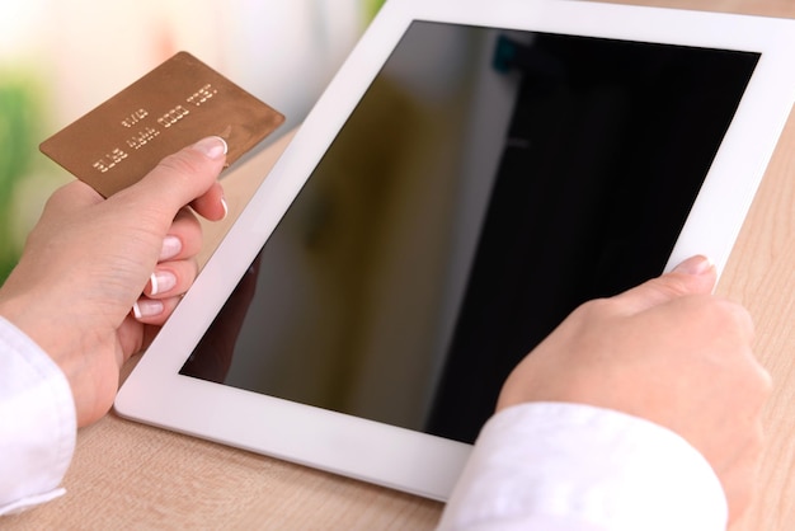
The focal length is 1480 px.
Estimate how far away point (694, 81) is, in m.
0.586
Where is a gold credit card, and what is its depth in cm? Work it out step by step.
Position in the image: (159, 123)
Edges: (45, 154), (255, 98)
Apparent size = √((255 − 45)² + (154 − 98)²) = 217 px
Actual size ≈ 9.0 cm
Depth = focal length × actual size ÷ apparent size = 1480 × 9.0 ÷ 217 = 61.4 cm
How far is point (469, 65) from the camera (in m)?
0.633
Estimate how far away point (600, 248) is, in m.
0.554
